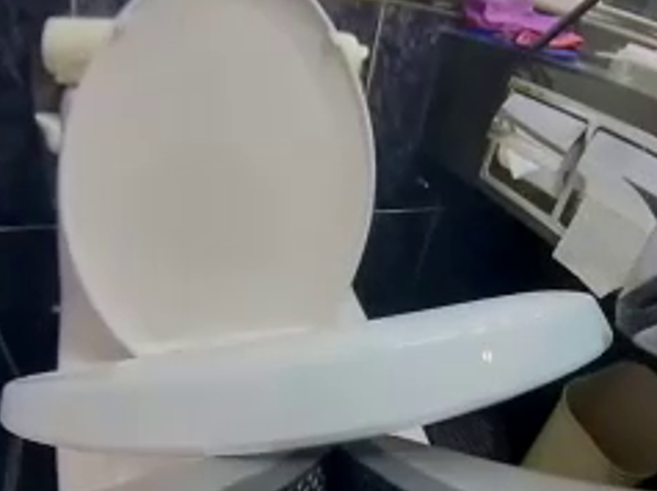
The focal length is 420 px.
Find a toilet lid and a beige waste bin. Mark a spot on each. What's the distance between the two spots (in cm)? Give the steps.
Toilet lid: pixel (216, 161), depth: about 44.2 cm
Beige waste bin: pixel (616, 426), depth: about 71.1 cm
Difference in the image plane: about 86.6 cm
Depth difference = 71.1 - 44.2 = 26.9 cm
Total distance = sqrt(difference in the image plane^2 + depth difference^2) = sqrt(86.6^2 + 26.9^2) = 90.7 cm
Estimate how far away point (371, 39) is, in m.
0.650
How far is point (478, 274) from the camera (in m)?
1.072
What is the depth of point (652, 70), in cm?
57.6
